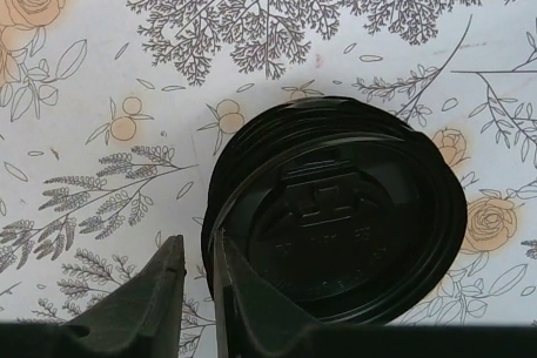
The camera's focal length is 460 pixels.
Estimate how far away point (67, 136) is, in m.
0.207
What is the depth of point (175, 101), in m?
0.200
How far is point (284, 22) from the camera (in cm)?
18.8
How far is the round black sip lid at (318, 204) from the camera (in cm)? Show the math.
Actual span ≈ 9.9 cm
Edge pixels: (213, 175), (460, 244)
Span in pixels = √((460 − 213)² + (244 − 175)²) = 256 px
Distance = focal length × actual span ÷ span in pixels = 460 × 9.9 ÷ 256 = 17.8 cm
